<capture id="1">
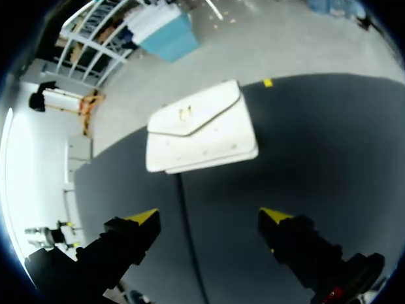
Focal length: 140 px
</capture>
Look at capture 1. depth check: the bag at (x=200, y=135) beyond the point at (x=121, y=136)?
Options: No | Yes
No
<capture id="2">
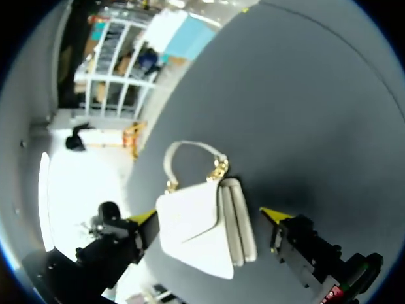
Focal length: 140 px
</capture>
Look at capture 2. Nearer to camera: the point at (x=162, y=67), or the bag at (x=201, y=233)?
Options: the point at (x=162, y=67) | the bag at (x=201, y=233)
the bag at (x=201, y=233)
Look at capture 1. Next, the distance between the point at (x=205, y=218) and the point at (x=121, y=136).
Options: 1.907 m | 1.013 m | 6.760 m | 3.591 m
1.907 m
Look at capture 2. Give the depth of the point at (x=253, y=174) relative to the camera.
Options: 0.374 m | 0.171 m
0.171 m
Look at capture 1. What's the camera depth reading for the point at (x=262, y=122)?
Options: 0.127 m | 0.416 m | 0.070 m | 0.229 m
0.229 m
